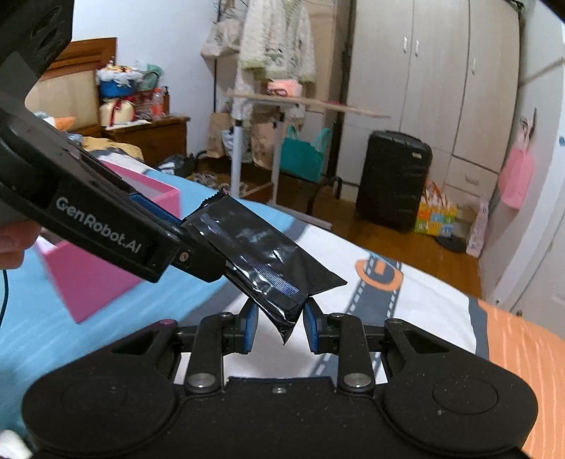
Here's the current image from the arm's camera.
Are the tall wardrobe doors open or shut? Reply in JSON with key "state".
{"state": "shut"}
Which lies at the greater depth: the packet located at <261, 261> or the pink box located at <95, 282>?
Looks like the pink box.
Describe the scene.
A black gripper holds a shiny black packet above a bed with a blue, white, grey and orange cover. A pink box sits on the bed at the left. Behind it are a stand with clothes hanging over it, a black suitcase and tall pale wardrobes.
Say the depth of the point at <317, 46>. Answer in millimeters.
It's about 1362 mm away.
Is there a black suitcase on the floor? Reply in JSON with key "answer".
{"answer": "yes"}
